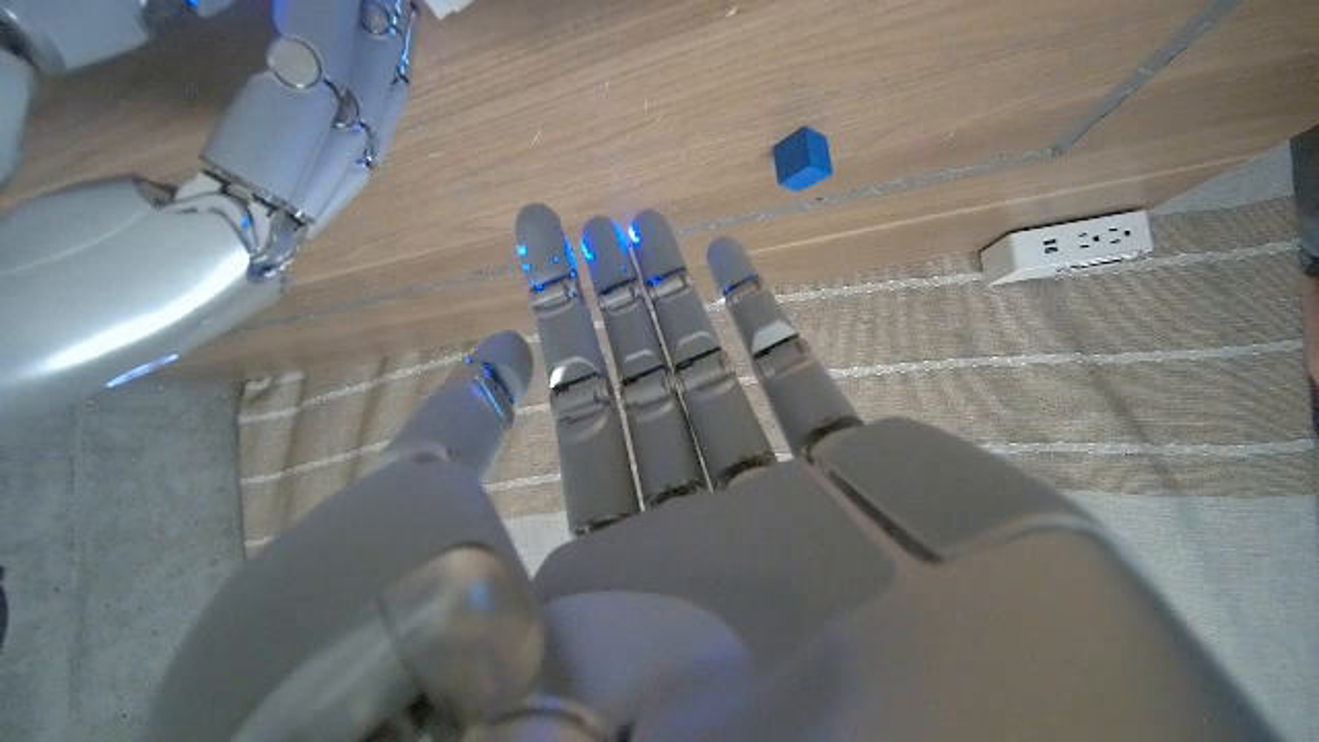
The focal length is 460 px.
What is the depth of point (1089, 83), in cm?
27.6
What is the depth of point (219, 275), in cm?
13.2
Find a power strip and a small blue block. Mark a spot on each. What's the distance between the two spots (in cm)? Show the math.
Power strip: at (1062, 244), depth ≈ 51.7 cm
Small blue block: at (802, 157), depth ≈ 29.3 cm
Offset in the image plane ≈ 36.5 cm
Depth offset = 51.7 − 29.3 = 22.4 cm
Straight-line distance = √(offset in the image plane² + depth offset²) = √(36.5² + 22.4²) = 42.8 cm
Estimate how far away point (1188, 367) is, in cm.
55.5
